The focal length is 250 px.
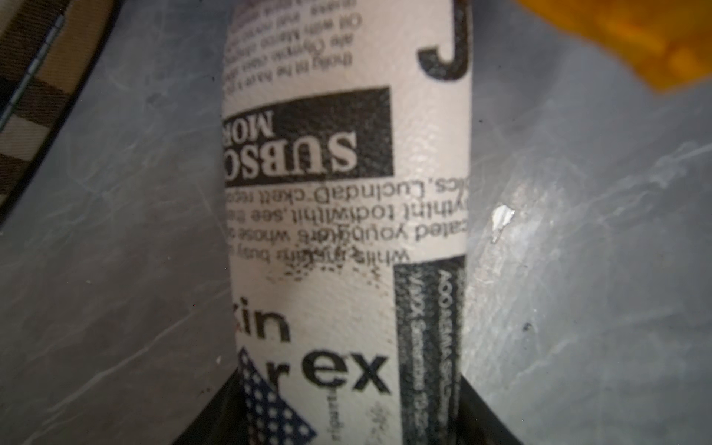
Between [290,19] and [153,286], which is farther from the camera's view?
[153,286]

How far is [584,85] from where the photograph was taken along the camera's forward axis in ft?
0.31

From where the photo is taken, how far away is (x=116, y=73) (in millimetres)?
115

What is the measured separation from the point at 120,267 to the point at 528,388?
17.7cm

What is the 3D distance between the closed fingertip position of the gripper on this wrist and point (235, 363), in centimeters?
5.0

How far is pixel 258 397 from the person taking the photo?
0.06m

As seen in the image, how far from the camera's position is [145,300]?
0.11 m

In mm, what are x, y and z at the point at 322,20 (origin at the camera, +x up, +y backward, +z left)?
(39, -52, 6)

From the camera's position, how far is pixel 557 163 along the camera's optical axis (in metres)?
0.10

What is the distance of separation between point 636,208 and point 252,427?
5.75 inches

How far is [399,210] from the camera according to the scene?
0.05 meters

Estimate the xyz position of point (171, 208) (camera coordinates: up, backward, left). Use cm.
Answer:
(0.4, -11.0, 7.8)

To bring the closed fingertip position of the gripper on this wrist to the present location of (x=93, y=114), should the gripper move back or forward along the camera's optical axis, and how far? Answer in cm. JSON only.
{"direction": "forward", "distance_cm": 2.1}

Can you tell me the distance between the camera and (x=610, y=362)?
0.303ft

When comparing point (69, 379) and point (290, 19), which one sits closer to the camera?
point (290, 19)

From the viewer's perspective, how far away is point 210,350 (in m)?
0.11

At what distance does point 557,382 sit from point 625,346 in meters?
0.03

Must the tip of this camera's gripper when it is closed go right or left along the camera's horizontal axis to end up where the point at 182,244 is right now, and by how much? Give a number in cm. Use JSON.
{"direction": "left", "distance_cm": 7.3}

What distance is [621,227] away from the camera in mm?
93

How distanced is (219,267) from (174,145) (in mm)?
55

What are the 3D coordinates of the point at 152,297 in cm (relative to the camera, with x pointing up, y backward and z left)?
(-3.3, -11.0, 8.7)

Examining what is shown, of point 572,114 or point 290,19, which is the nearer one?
point 290,19

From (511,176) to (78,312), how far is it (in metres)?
0.20

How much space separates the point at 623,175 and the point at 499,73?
0.06 meters

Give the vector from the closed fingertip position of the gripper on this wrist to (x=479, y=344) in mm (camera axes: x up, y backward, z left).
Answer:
(5, -2, -50)
